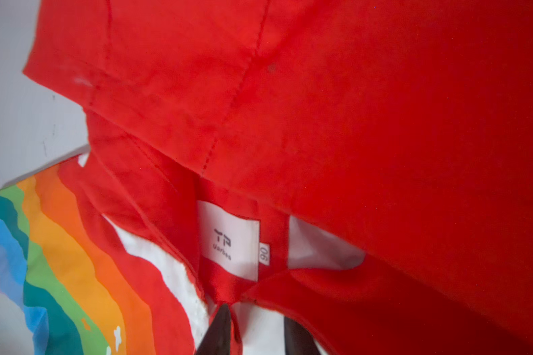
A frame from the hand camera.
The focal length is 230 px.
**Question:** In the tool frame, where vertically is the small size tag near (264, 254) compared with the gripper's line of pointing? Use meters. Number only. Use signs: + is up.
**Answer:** 0.014

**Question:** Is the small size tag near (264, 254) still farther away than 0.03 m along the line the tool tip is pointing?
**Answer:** no

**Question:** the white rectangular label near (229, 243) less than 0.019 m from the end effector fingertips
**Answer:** no

